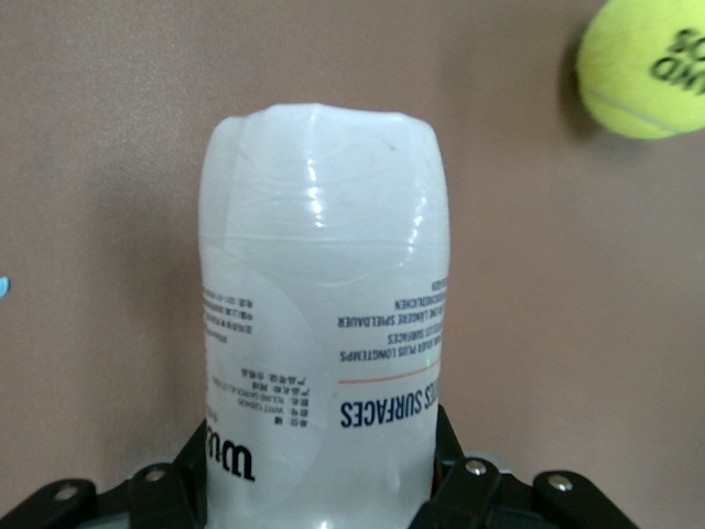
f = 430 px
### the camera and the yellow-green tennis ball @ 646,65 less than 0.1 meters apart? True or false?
false

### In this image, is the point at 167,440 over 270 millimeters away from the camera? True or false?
false

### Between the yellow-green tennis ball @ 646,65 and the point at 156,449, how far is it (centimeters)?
Just about 24.3 centimeters.

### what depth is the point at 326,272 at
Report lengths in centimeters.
I'd estimate 10.3 centimeters.

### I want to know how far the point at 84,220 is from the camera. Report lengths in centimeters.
15.2 centimeters from the camera.

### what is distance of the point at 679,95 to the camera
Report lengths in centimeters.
Looks like 16.3 centimeters.

